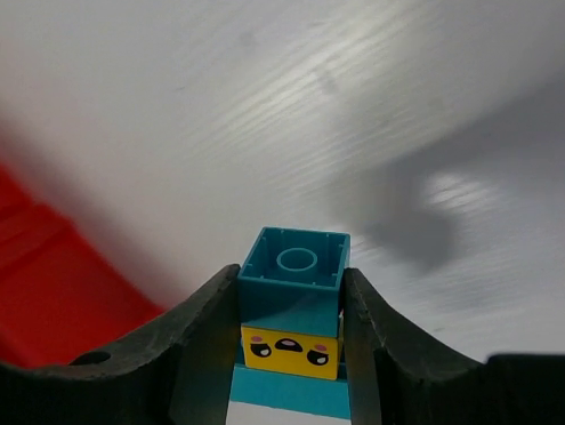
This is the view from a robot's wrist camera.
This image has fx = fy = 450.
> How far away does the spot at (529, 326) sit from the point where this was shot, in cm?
The depth is 16.8 centimeters.
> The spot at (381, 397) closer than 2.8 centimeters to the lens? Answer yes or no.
No.
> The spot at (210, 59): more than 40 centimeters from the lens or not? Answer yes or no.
No.
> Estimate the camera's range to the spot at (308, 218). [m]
0.193 meters or so.
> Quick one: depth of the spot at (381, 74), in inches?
About 5.9 inches from the camera.
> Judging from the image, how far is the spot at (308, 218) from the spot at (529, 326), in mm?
98 millimeters
